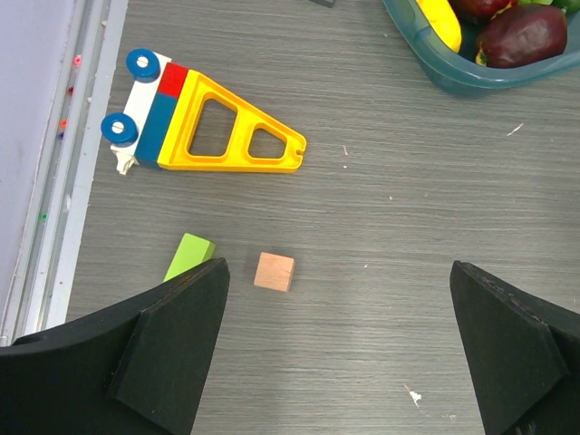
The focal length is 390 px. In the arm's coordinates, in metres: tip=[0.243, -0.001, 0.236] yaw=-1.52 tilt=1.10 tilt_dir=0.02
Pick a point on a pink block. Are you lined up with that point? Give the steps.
Pink block: at (274, 272)
Going straight down, the gripper lands at: (324, 293)
Offset right in the picture ≈ -0.044 m
Offset up in the picture ≈ 0.016 m
Picture right, in the arm's axes = (cos(yaw), sin(yaw)) = (cos(-1.52), sin(-1.52)) = (0.051, -0.999)
Picture up, in the arm's axes = (-sin(yaw), cos(yaw)) = (0.999, 0.051)
Move = offset right · picture right + offset up · picture up = -0.044 · (0.051, -0.999) + 0.016 · (0.999, 0.051) = (0.014, 0.045) m
Goal = tip + move = (0.243, -0.001) + (0.014, 0.045) = (0.257, 0.044) m
Distance to move = √(0.014² + 0.045²) = 0.047 m
Lined up (within 0.02 m)? 0.047 ≥ 0.02, so no
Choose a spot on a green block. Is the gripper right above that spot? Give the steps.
Green block: at (188, 256)
Going straight down, the gripper lands at: (324, 293)
Offset right in the picture ≈ -0.122 m
Offset up in the picture ≈ 0.030 m
Picture right, in the arm's axes = (cos(yaw), sin(yaw)) = (cos(-1.52), sin(-1.52)) = (0.051, -0.999)
Picture up, in the arm's axes = (-sin(yaw), cos(yaw)) = (0.999, 0.051)
Move = offset right · picture right + offset up · picture up = -0.122 · (0.051, -0.999) + 0.030 · (0.999, 0.051) = (0.024, 0.123) m
Goal = tip + move = (0.243, -0.001) + (0.024, 0.123) = (0.267, 0.122) m
Distance to move = √(0.024² + 0.123²) = 0.125 m
Lined up (within 0.02 m)? 0.125 ≥ 0.02, so no
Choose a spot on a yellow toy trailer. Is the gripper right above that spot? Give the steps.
Yellow toy trailer: at (206, 122)
Going straight down, the gripper lands at: (324, 293)
Offset right in the picture ≈ -0.123 m
Offset up in the picture ≈ 0.168 m
Picture right, in the arm's axes = (cos(yaw), sin(yaw)) = (cos(-1.52), sin(-1.52)) = (0.051, -0.999)
Picture up, in the arm's axes = (-sin(yaw), cos(yaw)) = (0.999, 0.051)
Move = offset right · picture right + offset up · picture up = -0.123 · (0.051, -0.999) + 0.168 · (0.999, 0.051) = (0.162, 0.131) m
Goal = tip + move = (0.243, -0.001) + (0.162, 0.131) = (0.405, 0.130) m
Distance to move = √(0.162² + 0.131²) = 0.208 m
Lined up (within 0.02 m)? 0.208 ≥ 0.02, so no
